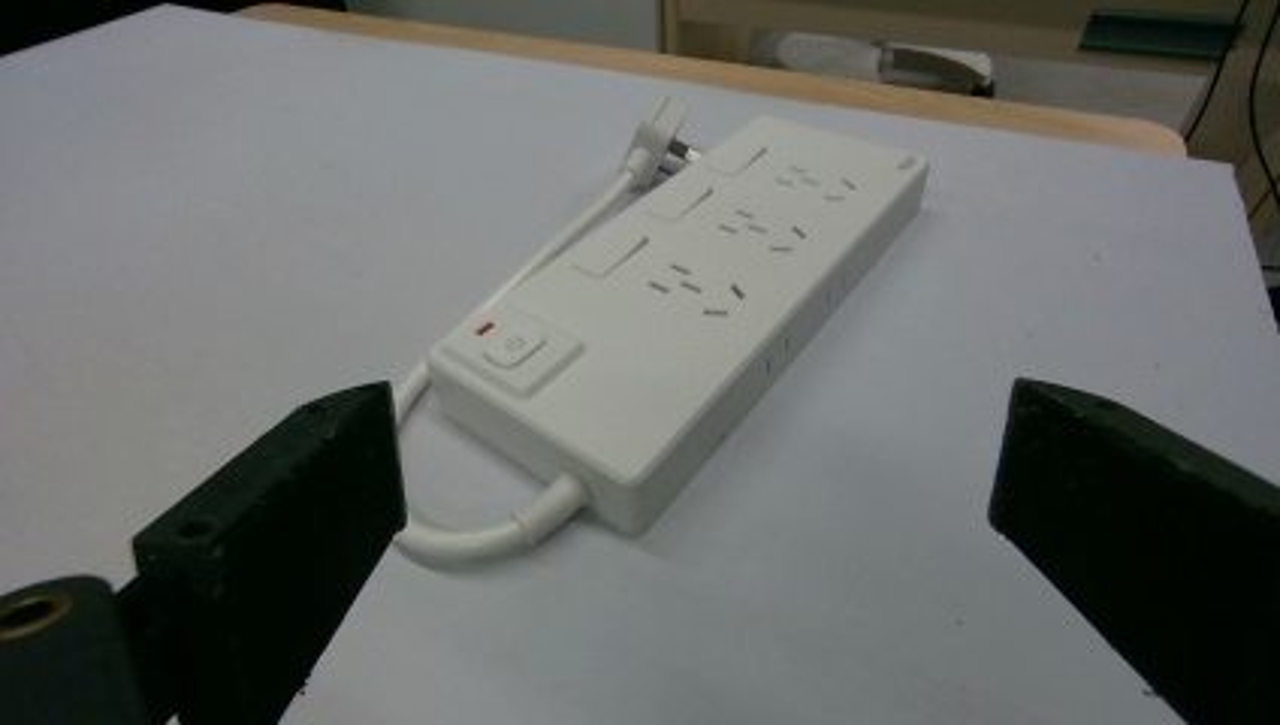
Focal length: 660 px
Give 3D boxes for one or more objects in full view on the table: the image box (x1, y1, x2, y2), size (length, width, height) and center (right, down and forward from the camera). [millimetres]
white power strip: [429, 118, 927, 535], [204, 85, 27], [28, -31, 246] mm

